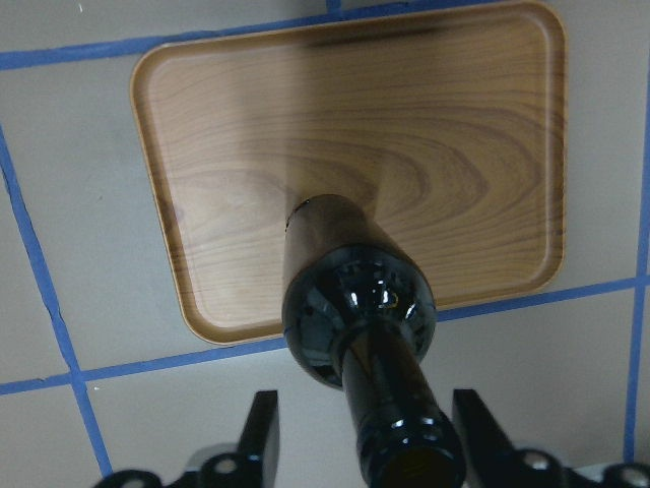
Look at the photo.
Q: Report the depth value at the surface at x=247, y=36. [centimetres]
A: The surface at x=247, y=36 sits 32.1 cm from the camera.
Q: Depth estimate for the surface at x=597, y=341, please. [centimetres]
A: From the viewpoint of this photo, the surface at x=597, y=341 is 42.6 cm away.
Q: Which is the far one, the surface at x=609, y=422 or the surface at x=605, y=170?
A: Ranking the surface at x=609, y=422 and the surface at x=605, y=170 by depth, the farther comes out as the surface at x=609, y=422.
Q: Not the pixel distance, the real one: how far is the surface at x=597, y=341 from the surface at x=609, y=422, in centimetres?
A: As the crow flies, the surface at x=597, y=341 to the surface at x=609, y=422 is 9.4 cm.
